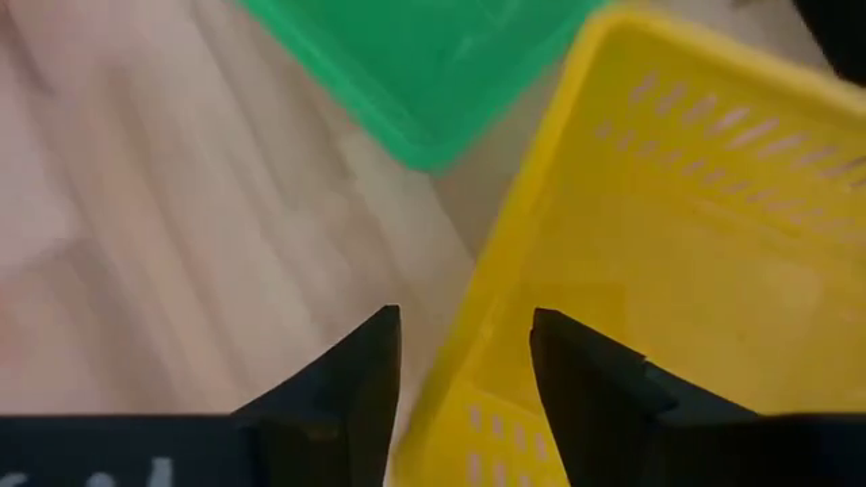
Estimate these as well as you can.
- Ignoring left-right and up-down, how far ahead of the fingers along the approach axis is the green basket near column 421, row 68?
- Roughly 6 centimetres.
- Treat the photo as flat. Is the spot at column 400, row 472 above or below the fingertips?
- In the photo, the spot at column 400, row 472 is below the fingertips.
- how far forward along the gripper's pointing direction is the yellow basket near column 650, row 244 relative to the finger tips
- Roughly 3 centimetres.
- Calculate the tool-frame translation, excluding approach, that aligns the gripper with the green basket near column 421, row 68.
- Left by 1 centimetre and up by 6 centimetres.
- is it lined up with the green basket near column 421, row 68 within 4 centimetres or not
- No.
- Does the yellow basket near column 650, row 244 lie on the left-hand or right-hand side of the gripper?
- Right.
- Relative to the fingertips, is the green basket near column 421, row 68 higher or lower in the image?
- The green basket near column 421, row 68 is higher in the image.
